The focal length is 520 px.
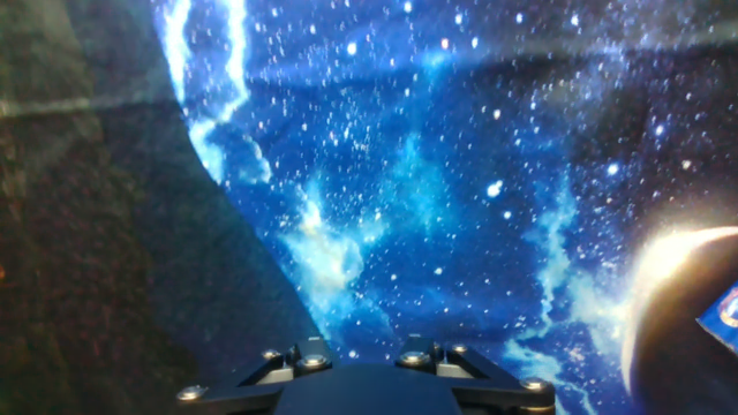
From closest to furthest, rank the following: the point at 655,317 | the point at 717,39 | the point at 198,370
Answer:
the point at 717,39 < the point at 655,317 < the point at 198,370

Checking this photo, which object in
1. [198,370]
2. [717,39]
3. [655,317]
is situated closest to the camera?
[717,39]

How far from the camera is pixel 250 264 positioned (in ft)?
1.100

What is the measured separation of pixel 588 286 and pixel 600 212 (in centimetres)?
4.8

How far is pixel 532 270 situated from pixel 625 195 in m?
0.071

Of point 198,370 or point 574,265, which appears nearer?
point 574,265

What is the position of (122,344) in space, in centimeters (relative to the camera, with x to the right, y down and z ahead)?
(-16.9, 9.6, 35.5)

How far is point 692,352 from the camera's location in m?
0.342

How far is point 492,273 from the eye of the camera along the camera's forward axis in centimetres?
33.2

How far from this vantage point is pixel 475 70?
0.977 feet

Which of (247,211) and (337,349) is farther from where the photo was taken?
(337,349)

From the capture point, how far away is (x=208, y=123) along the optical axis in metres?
0.311

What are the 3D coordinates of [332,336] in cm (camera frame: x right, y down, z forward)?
(-2.6, 8.9, 34.8)

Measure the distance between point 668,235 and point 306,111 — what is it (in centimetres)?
23.3

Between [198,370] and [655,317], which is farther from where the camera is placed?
[198,370]

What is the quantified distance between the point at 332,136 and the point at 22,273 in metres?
0.224

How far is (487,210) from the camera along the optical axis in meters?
0.321

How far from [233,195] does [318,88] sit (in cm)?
8.5

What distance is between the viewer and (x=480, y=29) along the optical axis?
0.292 metres

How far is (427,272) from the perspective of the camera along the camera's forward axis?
1.094ft

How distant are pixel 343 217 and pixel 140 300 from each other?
0.147 meters

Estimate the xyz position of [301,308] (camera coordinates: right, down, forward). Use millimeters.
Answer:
(-47, 70, 343)

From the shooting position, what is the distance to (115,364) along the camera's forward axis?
1.179 ft
